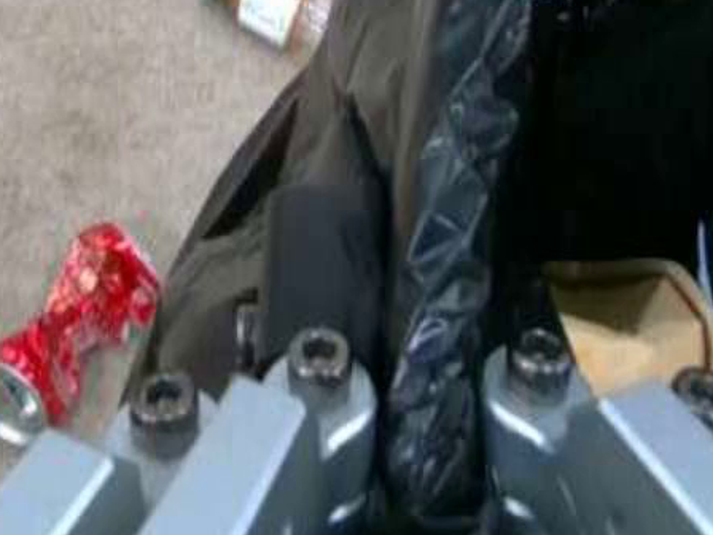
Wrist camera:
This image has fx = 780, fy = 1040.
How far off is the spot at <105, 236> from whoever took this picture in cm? 49.5 cm.
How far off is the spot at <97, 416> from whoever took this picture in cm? 49.0 cm.
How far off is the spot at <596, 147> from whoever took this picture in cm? 20.7 cm.
